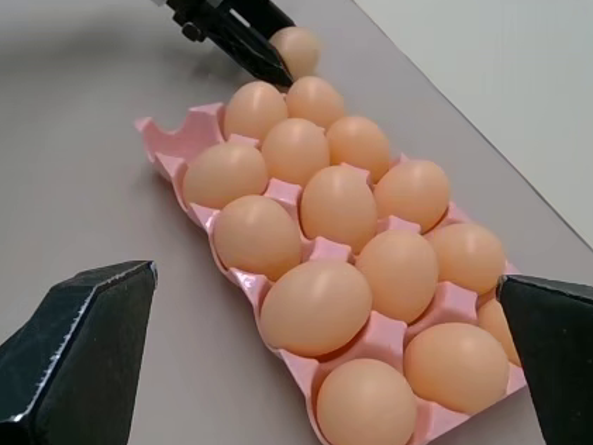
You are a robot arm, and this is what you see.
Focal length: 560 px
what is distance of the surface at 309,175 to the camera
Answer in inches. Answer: 11.9 in.
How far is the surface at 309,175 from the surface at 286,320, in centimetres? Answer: ~10.2 cm
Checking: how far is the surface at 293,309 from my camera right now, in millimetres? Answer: Approximately 226 mm.
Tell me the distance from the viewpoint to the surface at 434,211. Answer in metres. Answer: Approximately 0.301 m.
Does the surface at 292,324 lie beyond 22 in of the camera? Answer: no
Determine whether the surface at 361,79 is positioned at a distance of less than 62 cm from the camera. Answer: yes
